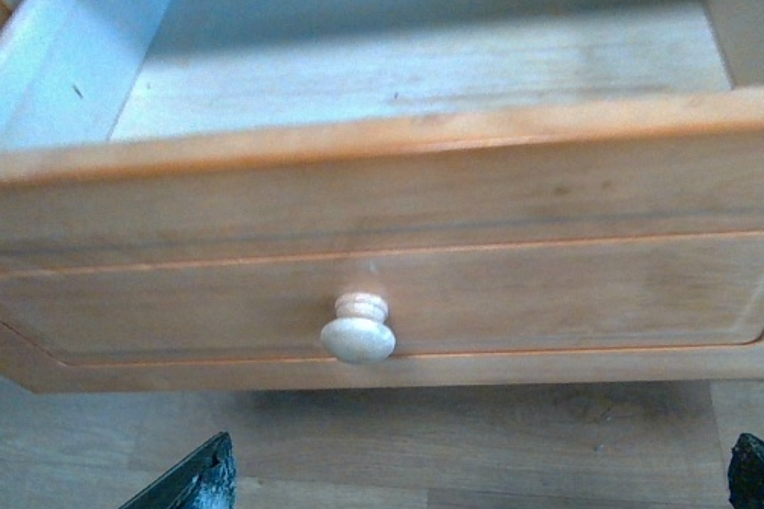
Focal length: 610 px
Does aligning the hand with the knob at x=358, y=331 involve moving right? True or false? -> False.
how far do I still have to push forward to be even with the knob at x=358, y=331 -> 0.090 meters.
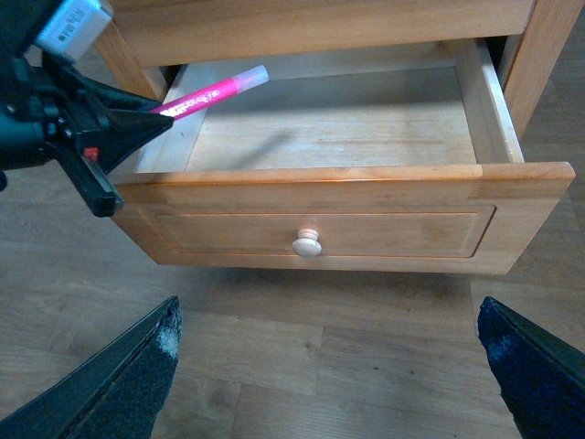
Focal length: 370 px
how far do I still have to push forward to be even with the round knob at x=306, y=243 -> 0.174 meters.
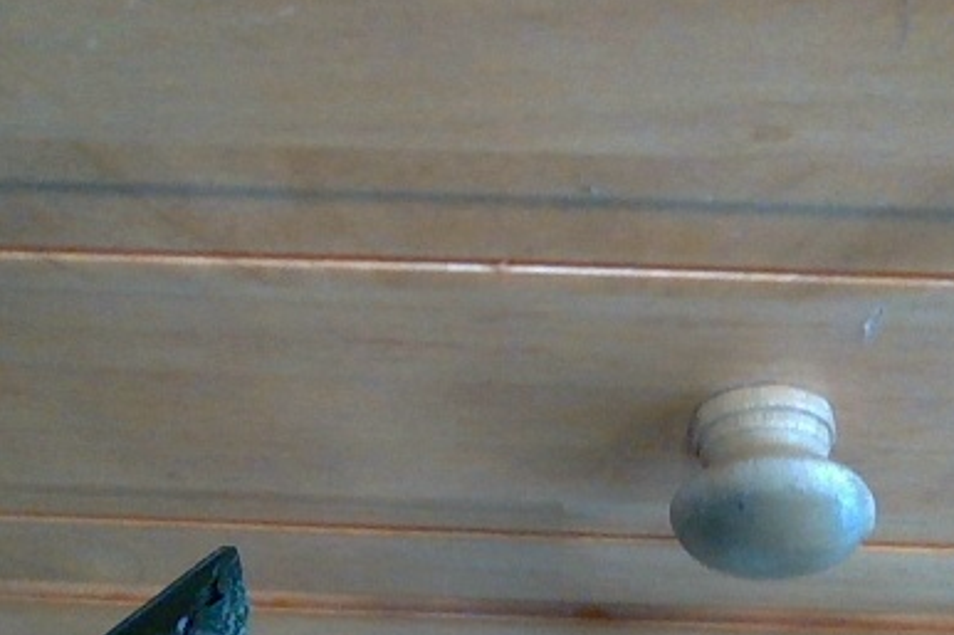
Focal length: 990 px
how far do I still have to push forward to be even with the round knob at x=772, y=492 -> 0.013 meters.
